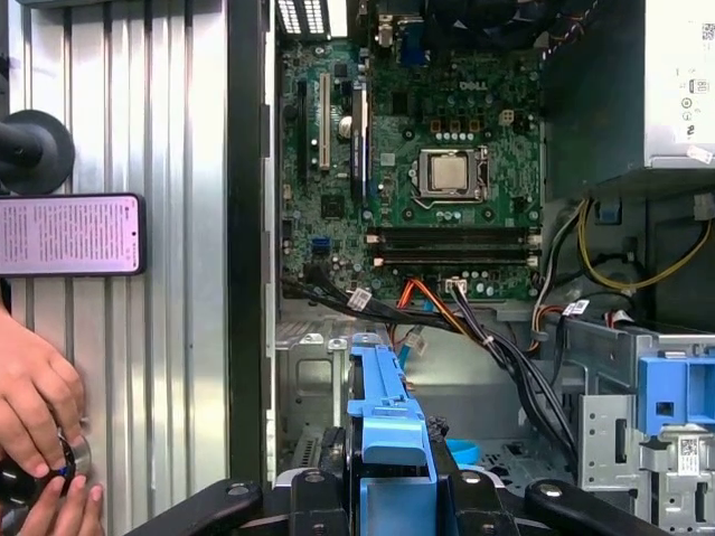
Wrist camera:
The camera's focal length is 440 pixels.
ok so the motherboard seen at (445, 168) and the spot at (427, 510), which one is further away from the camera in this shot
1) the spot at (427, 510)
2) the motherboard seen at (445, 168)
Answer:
2
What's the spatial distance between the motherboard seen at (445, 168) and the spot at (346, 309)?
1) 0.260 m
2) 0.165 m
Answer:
2
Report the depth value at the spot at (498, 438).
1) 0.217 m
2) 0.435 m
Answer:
2
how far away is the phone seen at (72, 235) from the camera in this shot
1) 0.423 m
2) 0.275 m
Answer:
1
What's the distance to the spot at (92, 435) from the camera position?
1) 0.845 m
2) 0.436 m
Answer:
2
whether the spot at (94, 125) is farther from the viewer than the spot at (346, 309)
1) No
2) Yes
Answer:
2
